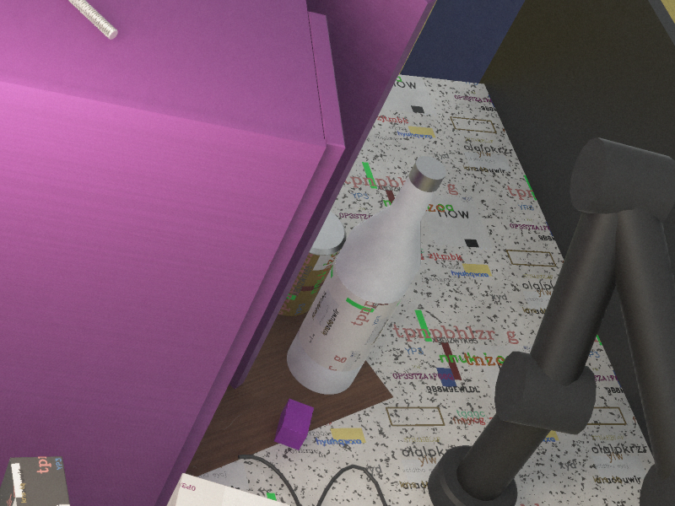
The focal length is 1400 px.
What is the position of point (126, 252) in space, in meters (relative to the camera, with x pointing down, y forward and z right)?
(0.000, 0.979, -0.147)

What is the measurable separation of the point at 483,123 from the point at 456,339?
1.332 ft

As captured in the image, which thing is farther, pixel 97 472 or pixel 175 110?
pixel 97 472

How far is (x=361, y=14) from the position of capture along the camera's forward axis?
112.5 centimetres

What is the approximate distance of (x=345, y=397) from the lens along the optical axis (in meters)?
1.471

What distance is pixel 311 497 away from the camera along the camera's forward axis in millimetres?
1369

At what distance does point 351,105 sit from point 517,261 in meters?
0.599

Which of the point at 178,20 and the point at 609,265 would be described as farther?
the point at 609,265

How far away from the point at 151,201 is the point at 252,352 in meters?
0.458

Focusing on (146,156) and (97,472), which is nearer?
(146,156)

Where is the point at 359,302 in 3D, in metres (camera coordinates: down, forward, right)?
(0.048, 1.364, 0.022)

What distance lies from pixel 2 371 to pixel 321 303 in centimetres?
41.6

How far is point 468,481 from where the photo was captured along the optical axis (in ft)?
4.554

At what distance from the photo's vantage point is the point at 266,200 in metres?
0.954

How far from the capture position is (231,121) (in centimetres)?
90.6

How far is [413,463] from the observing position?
4.737ft

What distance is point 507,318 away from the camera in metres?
1.642
